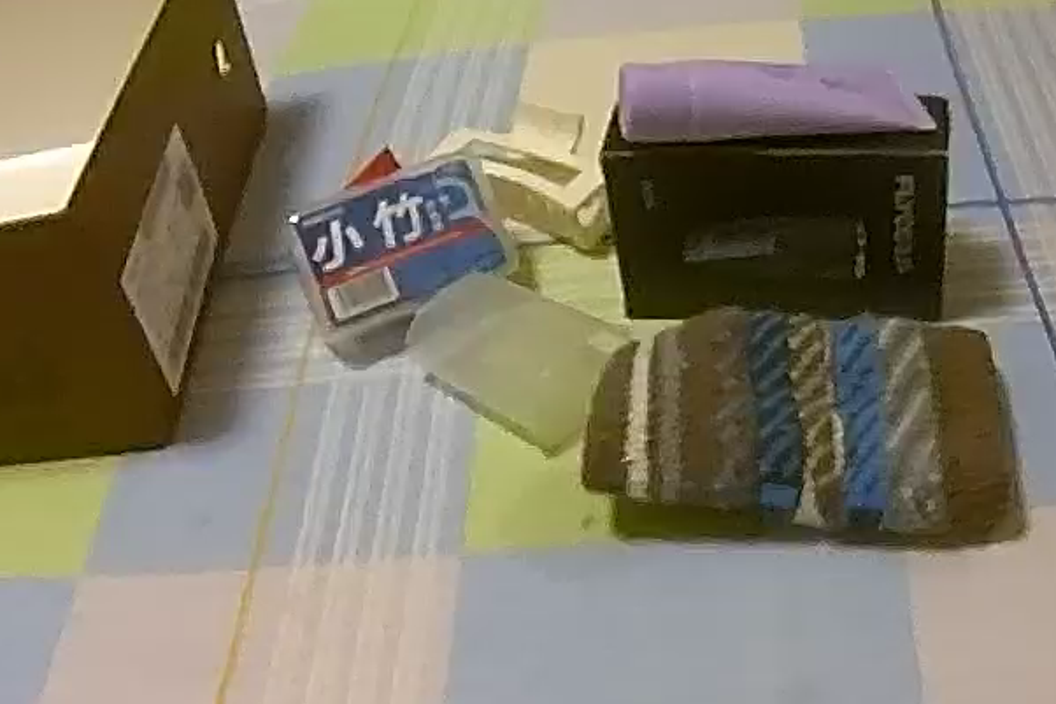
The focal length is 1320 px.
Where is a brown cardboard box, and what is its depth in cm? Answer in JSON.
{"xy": [27, 237], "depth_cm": 43.0}
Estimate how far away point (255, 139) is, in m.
0.645
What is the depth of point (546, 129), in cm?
56.9
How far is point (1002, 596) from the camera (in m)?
0.410
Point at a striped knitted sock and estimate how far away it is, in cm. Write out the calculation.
Position in the image: (844, 427)
Endpoints: (591, 407), (1011, 436)
Size in the image = sqrt((1011 - 591)^2 + (436 - 407)^2) = 421 px
Actual size ≈ 14.2 cm
Depth = focal length * actual size / size in the image = 1320 * 14.2 / 421 = 44.5 cm
